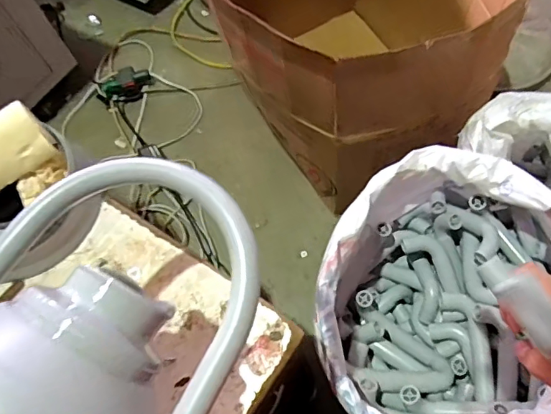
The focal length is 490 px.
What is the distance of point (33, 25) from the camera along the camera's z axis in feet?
4.235

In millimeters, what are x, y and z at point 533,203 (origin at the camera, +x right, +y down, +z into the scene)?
(350, -5, 624)

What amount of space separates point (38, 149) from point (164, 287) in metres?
0.183

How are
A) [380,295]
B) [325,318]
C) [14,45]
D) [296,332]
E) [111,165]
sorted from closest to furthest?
[111,165] < [296,332] < [325,318] < [380,295] < [14,45]

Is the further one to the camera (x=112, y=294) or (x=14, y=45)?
(x=14, y=45)

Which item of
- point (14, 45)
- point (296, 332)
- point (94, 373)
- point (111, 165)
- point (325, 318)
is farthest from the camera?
point (14, 45)

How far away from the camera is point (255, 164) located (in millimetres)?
1321

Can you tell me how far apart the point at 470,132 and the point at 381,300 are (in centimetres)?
33.3

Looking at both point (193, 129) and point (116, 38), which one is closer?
point (193, 129)

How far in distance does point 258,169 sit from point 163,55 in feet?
1.652

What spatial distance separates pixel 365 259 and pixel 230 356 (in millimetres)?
515

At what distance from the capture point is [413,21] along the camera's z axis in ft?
4.224

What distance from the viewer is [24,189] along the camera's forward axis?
52.6 cm

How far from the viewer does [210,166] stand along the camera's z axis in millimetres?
1356

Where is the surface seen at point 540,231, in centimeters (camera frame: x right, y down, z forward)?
(42.1, 3.8, 73.0)

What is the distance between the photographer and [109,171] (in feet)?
1.180

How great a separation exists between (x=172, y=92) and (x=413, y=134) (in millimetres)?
759

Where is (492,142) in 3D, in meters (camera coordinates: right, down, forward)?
(0.377, -0.112, 0.801)

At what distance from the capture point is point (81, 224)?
55.5 centimetres

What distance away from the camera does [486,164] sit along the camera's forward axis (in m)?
0.660

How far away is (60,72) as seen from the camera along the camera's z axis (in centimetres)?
144.7

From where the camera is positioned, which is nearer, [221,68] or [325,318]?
[325,318]

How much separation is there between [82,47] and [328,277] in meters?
1.258
